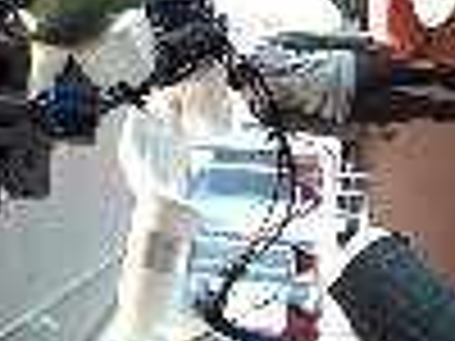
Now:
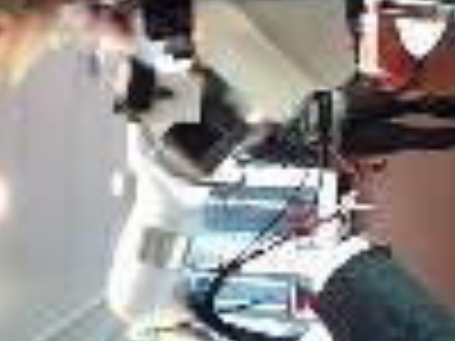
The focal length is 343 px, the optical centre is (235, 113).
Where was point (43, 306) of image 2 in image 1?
[50, 272]
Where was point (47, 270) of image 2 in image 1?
[55, 235]
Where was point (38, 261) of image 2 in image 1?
[46, 227]
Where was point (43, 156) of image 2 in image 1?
hidden
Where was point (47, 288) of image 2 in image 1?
[55, 253]
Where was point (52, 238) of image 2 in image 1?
[59, 204]
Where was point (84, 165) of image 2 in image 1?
hidden
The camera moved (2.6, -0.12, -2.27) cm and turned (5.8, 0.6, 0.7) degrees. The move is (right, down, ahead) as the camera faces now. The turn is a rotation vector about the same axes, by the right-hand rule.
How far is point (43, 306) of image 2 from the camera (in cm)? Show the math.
Match in image 1: (50, 272)
Lens distortion: too large to triangulate
Estimated depth ~ 200.9 cm
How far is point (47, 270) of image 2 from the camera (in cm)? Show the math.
Match in image 1: (55, 235)
Lens distortion: too large to triangulate
Estimated depth ~ 211.2 cm
